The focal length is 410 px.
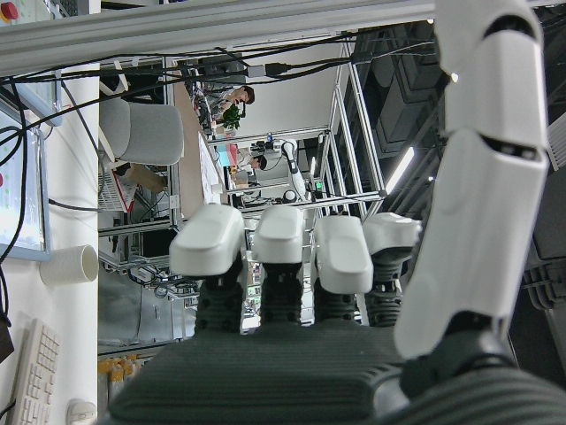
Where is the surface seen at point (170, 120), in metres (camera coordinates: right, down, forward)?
(-0.551, -0.457, 1.984)

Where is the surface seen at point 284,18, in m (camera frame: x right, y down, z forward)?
(0.000, -0.267, 0.556)

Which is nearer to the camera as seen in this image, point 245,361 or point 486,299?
point 486,299

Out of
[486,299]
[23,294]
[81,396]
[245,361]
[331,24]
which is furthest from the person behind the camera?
[81,396]

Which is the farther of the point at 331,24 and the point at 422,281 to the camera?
the point at 331,24

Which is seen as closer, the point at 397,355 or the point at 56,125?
the point at 397,355

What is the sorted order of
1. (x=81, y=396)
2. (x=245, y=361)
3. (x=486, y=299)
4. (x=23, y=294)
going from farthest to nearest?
(x=81, y=396) > (x=23, y=294) > (x=245, y=361) > (x=486, y=299)

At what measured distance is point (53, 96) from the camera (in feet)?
2.851

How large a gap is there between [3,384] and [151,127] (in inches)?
56.67

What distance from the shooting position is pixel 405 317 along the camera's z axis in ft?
0.502

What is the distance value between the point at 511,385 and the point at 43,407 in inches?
35.89

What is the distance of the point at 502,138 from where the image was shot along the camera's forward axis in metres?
0.134

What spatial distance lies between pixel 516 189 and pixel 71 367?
1.052 metres

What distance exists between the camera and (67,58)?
54.7 centimetres

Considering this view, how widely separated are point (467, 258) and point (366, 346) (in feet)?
0.189

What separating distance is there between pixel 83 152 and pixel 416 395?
4.038 ft

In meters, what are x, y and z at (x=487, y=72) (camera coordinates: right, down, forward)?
(0.069, -0.049, 0.139)

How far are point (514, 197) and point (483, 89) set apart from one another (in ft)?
0.125

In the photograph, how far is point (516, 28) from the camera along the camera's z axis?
0.431 feet

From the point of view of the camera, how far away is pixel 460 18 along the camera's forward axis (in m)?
0.144

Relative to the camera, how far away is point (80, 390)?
3.170 ft

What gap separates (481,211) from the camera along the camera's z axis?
0.134 m

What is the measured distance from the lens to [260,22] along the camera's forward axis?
0.554 m
